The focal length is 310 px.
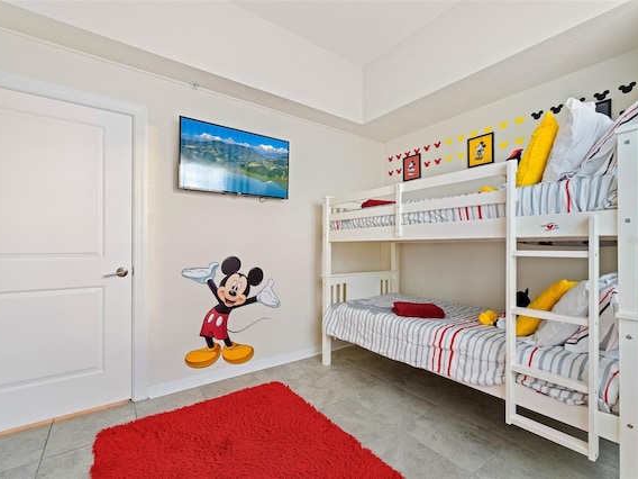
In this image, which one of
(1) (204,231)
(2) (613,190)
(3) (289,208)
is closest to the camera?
(2) (613,190)

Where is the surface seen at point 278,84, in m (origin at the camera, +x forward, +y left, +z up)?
(2.55, 0.34, 1.27)

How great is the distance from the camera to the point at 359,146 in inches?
140

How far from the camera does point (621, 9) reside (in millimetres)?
1700

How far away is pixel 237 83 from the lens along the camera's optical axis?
235 centimetres

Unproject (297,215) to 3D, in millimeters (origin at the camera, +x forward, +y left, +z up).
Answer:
(3025, 217, 236)

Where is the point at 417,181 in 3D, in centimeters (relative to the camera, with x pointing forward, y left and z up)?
(217, -67, 40)

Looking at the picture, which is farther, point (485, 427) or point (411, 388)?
point (411, 388)

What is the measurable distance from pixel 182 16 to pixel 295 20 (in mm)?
866

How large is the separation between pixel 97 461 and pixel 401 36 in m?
3.54

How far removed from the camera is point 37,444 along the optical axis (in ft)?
5.48

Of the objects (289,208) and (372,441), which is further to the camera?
(289,208)

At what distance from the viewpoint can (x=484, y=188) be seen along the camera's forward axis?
205cm

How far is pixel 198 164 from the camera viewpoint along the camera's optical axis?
236 cm

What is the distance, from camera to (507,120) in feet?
8.74

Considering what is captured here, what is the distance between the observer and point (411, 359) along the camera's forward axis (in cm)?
209

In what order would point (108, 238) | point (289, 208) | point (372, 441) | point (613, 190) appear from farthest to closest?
point (289, 208) > point (108, 238) > point (372, 441) > point (613, 190)

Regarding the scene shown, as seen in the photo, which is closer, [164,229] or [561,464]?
[561,464]

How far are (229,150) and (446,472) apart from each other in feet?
8.14

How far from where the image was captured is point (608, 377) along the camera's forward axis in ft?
4.41

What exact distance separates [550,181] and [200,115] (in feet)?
7.80

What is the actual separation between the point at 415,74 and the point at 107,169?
2.48 metres

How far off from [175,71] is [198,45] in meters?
0.24
